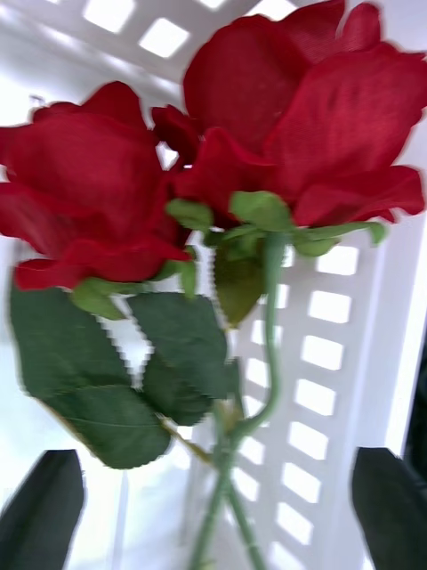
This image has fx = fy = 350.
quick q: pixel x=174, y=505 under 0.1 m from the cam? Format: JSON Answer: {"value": false}
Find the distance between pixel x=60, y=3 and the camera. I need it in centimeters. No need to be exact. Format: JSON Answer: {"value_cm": 14}
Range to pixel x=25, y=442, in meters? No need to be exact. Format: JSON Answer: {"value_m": 0.17}
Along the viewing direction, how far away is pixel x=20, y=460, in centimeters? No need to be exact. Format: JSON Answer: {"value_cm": 17}
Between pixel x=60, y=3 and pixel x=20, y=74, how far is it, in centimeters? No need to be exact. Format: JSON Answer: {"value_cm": 3}
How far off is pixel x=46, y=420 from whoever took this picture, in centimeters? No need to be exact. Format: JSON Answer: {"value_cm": 18}
